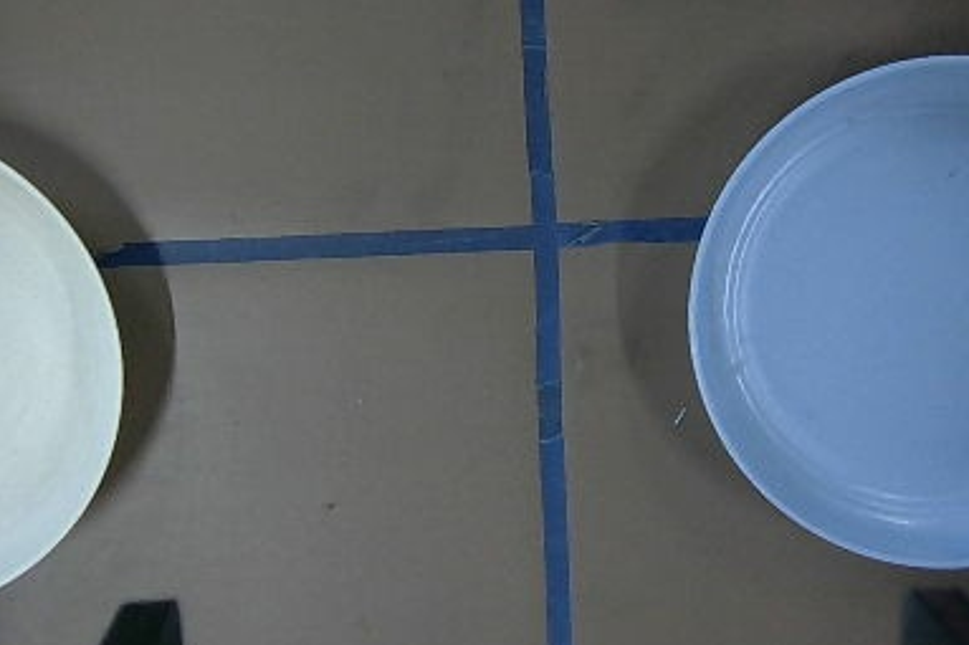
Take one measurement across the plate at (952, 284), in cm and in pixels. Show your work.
Physical size ~ 20.1 cm
Edges: (950, 56), (950, 565)
Size in the image = 565 - 56 = 509 px
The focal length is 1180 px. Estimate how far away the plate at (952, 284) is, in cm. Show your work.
Distance = focal length * physical size / size in the image = 1180 * 20.1 / 509 = 46.6 cm
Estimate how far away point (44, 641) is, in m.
0.505
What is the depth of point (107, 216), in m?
0.493
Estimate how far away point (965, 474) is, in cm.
47.8
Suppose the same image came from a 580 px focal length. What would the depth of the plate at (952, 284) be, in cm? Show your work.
Distance = focal length * physical size / size in the image = 580 * 20.1 / 509 = 22.9 cm
